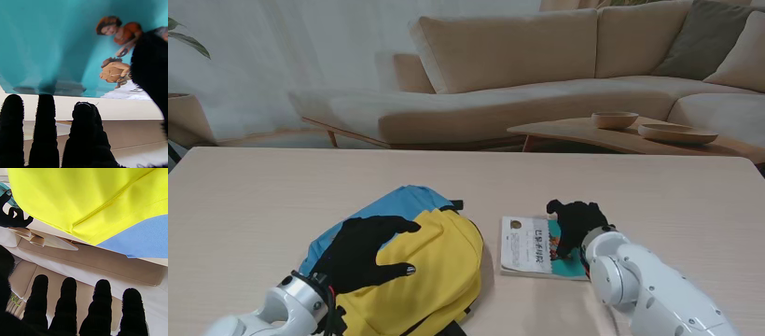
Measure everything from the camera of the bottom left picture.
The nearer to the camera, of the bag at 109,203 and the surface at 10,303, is the bag at 109,203.
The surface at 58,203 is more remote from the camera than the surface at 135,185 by 0.050 meters.
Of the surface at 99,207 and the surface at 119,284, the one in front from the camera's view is the surface at 99,207.
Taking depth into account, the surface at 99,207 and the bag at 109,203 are 0.018 meters apart.
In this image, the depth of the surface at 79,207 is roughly 0.207 meters.
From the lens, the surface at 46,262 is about 0.718 meters away.
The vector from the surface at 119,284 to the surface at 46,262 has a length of 0.409 meters.
